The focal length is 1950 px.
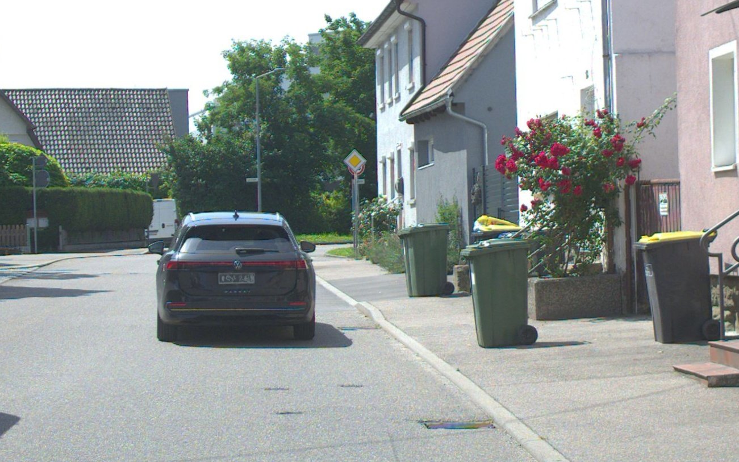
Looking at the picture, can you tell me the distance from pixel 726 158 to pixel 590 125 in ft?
21.7

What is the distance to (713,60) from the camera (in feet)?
64.2

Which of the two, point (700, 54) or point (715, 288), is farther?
point (700, 54)

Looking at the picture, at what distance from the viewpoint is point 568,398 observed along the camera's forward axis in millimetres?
14816

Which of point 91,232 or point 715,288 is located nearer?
point 715,288

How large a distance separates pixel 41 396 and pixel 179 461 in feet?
13.5

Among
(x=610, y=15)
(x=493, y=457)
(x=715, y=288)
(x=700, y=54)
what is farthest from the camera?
(x=610, y=15)

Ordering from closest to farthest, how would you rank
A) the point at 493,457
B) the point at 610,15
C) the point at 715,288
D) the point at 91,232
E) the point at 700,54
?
the point at 493,457, the point at 715,288, the point at 700,54, the point at 610,15, the point at 91,232

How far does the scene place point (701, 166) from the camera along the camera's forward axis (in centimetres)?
2012

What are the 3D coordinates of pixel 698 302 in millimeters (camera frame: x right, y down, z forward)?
(3106, 672, 18410)

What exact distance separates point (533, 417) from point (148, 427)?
2.71 metres

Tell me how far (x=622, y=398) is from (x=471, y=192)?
899 inches

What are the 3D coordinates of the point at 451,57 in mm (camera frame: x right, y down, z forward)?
(1824, -3825, 43324)

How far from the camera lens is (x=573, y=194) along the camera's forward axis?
75.3ft

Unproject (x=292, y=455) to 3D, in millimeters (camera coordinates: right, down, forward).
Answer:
(-480, 1388, 12116)

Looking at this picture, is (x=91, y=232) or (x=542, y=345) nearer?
(x=542, y=345)

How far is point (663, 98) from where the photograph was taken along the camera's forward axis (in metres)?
23.4

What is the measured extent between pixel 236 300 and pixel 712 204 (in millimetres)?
5039

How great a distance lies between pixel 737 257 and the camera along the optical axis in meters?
18.9

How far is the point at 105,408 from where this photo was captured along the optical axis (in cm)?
1456

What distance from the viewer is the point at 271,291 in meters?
20.9

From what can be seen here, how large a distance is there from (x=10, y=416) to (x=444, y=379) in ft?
14.6

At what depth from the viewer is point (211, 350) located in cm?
2050
